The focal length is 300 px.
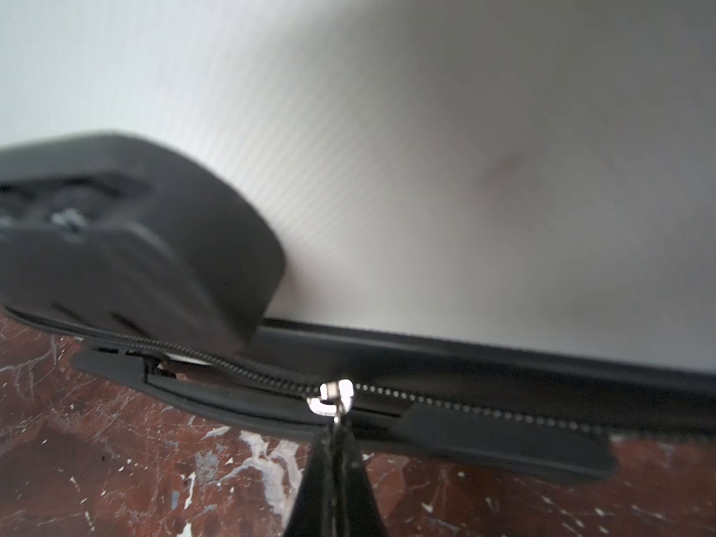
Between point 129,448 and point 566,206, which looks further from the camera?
point 129,448

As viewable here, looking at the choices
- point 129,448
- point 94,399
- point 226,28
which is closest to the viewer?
point 226,28

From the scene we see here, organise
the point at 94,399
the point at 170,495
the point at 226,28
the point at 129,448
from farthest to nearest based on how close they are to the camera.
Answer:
1. the point at 94,399
2. the point at 129,448
3. the point at 170,495
4. the point at 226,28

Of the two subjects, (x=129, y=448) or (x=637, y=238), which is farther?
(x=129, y=448)

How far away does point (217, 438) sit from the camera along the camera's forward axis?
18.1 cm

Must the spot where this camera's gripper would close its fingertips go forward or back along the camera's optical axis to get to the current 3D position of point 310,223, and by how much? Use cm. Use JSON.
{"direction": "back", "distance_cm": 4.1}

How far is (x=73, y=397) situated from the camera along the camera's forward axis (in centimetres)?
22.1

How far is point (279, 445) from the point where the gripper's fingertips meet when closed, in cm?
9.6

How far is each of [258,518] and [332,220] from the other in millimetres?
172

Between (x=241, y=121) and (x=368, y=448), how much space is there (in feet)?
0.29

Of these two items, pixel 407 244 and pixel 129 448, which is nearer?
pixel 407 244

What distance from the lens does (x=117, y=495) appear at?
174 mm

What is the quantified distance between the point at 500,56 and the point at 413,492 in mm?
164

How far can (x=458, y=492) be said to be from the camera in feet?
0.47

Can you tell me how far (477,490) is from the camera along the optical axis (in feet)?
0.47

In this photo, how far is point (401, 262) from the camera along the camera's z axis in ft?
0.18

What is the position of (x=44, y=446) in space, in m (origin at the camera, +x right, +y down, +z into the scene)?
(-0.236, 0.125, 0.204)

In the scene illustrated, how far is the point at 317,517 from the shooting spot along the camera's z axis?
0.06 m

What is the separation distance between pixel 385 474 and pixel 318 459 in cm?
9.3

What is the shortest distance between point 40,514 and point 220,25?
298 mm

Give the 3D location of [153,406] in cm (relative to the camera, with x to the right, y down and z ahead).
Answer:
(-14.6, 9.2, 20.2)

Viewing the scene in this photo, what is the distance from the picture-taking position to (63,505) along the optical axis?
0.583ft

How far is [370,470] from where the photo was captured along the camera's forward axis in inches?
6.10

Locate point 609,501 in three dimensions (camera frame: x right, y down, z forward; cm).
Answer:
(10.2, 8.9, 13.4)

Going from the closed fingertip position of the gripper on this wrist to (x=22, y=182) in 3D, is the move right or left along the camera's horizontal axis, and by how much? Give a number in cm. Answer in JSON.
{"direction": "left", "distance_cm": 4.6}

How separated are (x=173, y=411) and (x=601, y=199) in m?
0.24

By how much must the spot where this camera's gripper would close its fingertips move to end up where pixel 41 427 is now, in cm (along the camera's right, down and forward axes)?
(-23.9, 6.6, 12.0)
